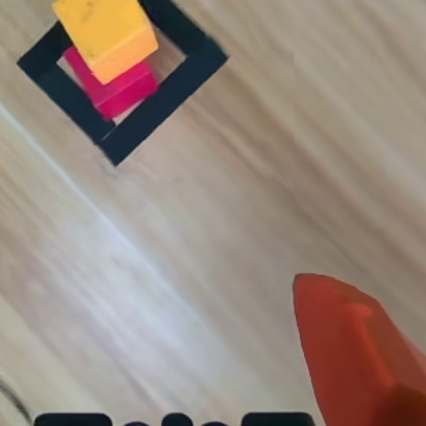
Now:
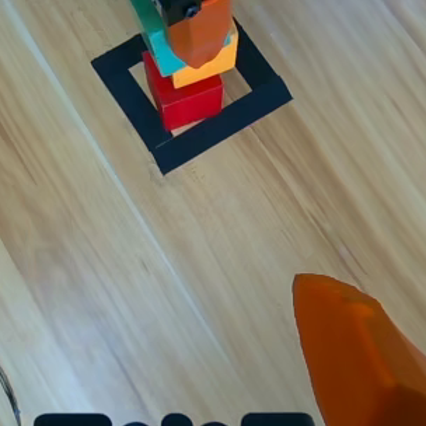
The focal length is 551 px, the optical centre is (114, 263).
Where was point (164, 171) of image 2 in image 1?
[115, 163]
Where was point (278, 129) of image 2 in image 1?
[221, 93]
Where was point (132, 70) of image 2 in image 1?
[60, 63]
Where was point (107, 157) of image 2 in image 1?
[56, 160]
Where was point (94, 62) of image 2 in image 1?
[20, 62]
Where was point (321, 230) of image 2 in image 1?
[282, 190]
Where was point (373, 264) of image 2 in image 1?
[339, 214]
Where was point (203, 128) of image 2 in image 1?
[145, 109]
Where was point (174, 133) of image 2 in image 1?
[116, 121]
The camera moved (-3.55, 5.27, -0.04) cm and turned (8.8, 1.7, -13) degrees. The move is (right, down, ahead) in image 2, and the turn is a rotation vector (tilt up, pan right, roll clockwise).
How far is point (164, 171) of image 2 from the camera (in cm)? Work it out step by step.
In image 1: (115, 163)
Lens distortion: small
With the camera's turn undone = (115, 163) rotated by (-8.8, -1.7, 13) degrees = (112, 249)
Parallax in y = 249 − 171 = 78 px
Pixels from centre = 249 − 263 = -14 px
Depth = (focal length × move down − pixels from centre × move ahead) ÷ parallax = (551 × 5.27 − (-14) × (-0.04)) ÷ 78 = (2903.77 − 0.56) ÷ 78 = 2903.21 ÷ 78 = 37.2 cm
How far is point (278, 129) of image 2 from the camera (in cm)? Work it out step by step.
In image 1: (221, 93)
Lens distortion: small
With the camera's turn undone = (221, 93) rotated by (-8.8, -1.7, 13) degrees = (226, 207)
Parallax in y = 207 − 129 = 78 px
Pixels from centre = 207 − 263 = -56 px
Depth = (focal length × move down − pixels from centre × move ahead) ÷ parallax = (551 × 5.27 − (-56) × (-0.04)) ÷ 78 = (2903.77 − 2.24) ÷ 78 = 2901.53 ÷ 78 = 37.2 cm
